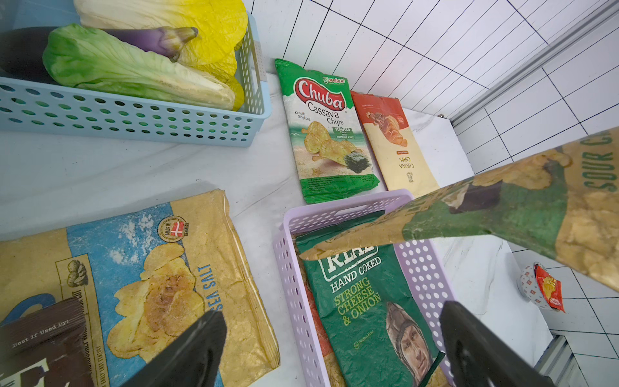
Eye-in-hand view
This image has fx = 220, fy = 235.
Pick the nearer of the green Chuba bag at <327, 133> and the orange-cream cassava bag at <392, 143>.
The green Chuba bag

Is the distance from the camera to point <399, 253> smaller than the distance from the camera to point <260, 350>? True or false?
False

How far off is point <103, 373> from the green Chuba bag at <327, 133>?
About 42.1 centimeters

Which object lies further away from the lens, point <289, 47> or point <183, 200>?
Point <289, 47>

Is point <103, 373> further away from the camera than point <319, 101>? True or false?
False

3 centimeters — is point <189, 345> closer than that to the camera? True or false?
False

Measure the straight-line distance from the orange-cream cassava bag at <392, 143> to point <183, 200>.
About 46.1 centimeters

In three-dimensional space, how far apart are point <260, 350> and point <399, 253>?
About 27.3 centimeters

